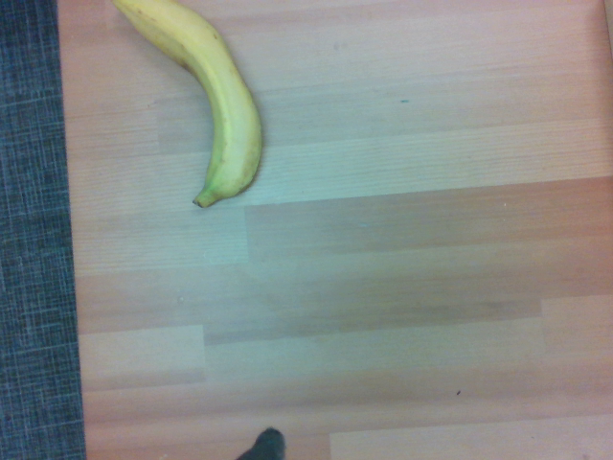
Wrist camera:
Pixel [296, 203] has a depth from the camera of 0.425 meters.
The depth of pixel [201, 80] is 0.408 meters.
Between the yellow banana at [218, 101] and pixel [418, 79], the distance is 0.147 meters.
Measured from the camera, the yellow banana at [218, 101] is 0.401 meters away.
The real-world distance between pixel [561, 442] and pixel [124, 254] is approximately 0.338 meters.
